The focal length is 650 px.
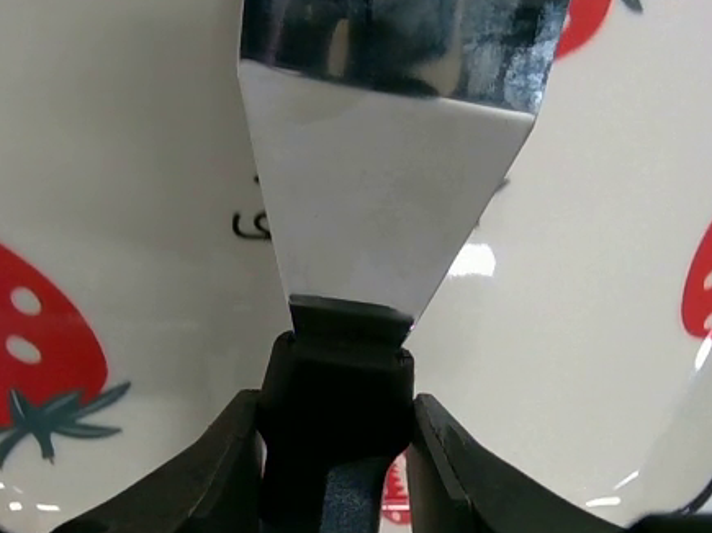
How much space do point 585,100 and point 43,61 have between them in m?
0.12

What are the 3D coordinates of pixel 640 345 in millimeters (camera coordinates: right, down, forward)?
(90, 25, 201)

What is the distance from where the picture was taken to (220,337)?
0.589 ft

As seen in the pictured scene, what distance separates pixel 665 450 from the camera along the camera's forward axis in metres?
0.23

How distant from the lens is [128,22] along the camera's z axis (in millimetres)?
137

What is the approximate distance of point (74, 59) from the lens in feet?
0.46

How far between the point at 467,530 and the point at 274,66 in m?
0.08

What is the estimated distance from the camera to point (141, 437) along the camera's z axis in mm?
194

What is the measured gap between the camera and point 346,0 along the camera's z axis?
107mm

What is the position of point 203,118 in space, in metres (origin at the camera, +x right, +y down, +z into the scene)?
(-0.035, -0.034, 0.149)

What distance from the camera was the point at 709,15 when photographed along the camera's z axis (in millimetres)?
152

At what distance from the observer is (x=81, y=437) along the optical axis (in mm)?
191

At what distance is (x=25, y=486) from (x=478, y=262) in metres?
0.16

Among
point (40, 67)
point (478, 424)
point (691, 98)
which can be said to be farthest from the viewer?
point (478, 424)

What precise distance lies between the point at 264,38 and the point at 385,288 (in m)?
0.05

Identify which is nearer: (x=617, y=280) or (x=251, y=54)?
(x=251, y=54)

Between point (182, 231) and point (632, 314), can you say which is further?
point (632, 314)

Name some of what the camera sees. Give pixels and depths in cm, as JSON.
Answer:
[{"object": "tray", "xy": [59, 107], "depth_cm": 14.4}]
